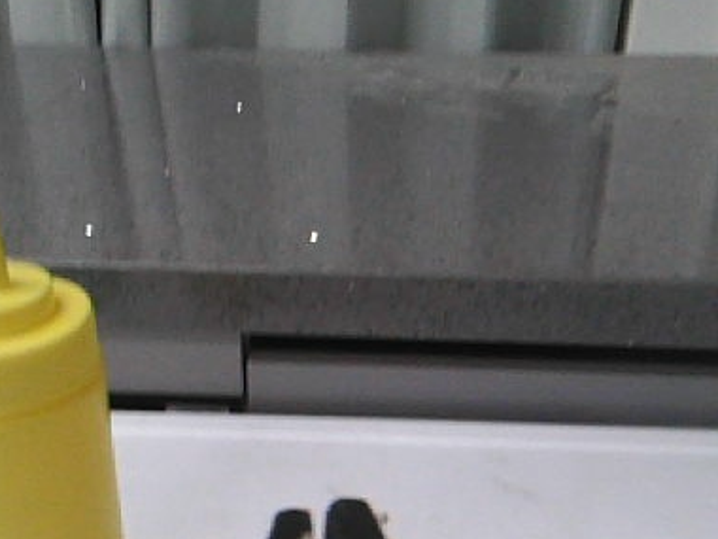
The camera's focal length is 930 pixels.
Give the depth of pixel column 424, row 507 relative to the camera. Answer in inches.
Approximately 18.7 in.
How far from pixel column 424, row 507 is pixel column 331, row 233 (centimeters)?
Around 17.6 cm, point to point.
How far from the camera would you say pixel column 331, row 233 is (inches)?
Close to 22.2 in.
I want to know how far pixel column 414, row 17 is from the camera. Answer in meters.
Its depth is about 1.118 m.
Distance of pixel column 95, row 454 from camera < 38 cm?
yes
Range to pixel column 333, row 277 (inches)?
Pixel column 333, row 277 sits about 20.0 in away.
